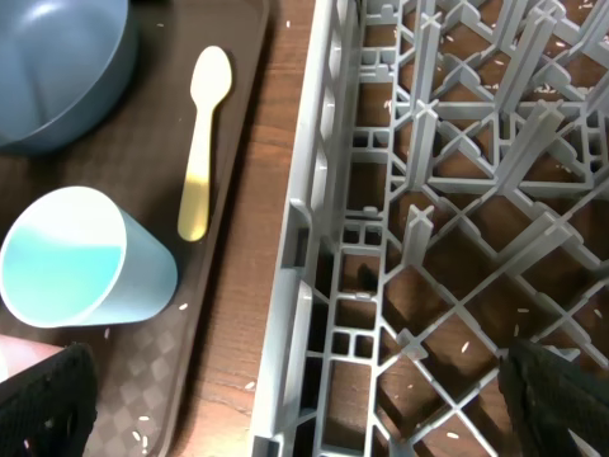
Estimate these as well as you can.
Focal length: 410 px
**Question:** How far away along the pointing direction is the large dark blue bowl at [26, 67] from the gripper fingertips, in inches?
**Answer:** 13.4

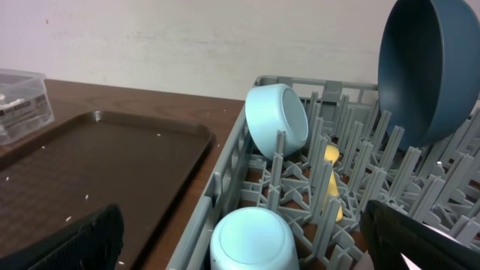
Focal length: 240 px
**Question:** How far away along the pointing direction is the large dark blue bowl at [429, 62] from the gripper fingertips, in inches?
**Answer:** 10.6

